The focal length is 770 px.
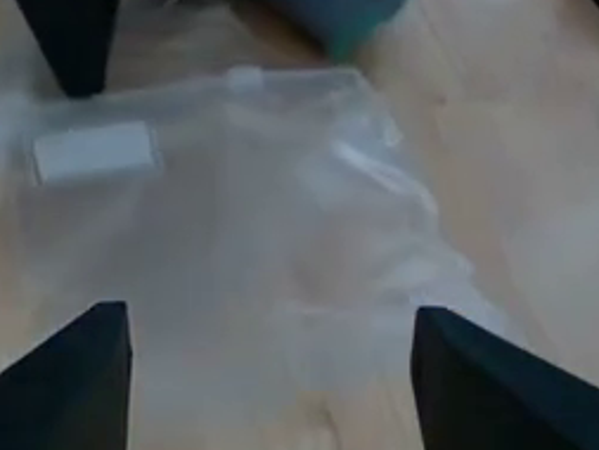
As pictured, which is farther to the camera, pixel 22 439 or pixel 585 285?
pixel 585 285

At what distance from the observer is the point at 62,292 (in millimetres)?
259

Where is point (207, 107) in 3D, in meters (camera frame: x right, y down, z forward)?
(-0.041, -0.051, 0.329)

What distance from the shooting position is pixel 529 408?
0.254ft

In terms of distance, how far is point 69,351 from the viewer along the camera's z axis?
8.6 cm

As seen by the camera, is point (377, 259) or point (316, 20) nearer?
point (377, 259)

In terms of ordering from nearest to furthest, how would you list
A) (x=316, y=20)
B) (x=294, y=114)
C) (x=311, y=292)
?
1. (x=311, y=292)
2. (x=294, y=114)
3. (x=316, y=20)

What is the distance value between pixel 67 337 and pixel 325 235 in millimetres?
211

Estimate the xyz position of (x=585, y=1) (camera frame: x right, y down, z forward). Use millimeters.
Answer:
(152, -121, 439)

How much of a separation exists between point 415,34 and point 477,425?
329 mm

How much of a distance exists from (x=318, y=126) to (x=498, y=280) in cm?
9.7

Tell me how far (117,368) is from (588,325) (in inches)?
9.58

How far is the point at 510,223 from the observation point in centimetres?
32.2

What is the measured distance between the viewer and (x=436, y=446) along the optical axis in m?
0.097

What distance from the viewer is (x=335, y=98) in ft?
1.144

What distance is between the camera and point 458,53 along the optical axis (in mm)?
388

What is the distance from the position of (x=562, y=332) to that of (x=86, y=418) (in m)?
0.245

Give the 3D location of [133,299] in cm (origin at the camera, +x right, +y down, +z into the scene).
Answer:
(-5.8, 2.6, 26.3)

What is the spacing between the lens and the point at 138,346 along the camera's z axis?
0.252 meters

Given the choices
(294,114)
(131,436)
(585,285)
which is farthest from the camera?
(294,114)

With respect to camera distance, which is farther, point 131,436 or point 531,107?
point 531,107

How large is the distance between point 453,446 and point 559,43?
35.5cm

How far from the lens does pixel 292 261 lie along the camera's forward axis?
28.8 cm
